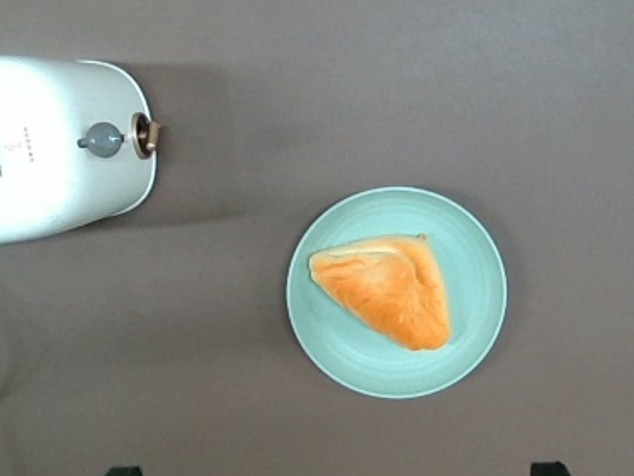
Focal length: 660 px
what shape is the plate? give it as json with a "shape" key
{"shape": "round"}
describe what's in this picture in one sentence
a golden-brown, roughly triangular piece of bread sits on a light teal plate on a grey-brown surface, with part of a white appliance at the left.
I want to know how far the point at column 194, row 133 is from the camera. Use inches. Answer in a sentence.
The range from the camera to the point at column 194, row 133 is 23.9 in.
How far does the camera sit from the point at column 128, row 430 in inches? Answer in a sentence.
The depth of the point at column 128, row 430 is 26.5 in.
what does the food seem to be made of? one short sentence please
it seems to be made of baked dough.
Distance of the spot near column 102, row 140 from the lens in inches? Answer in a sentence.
Along the camera's viewing axis, the spot near column 102, row 140 is 18.5 in out.
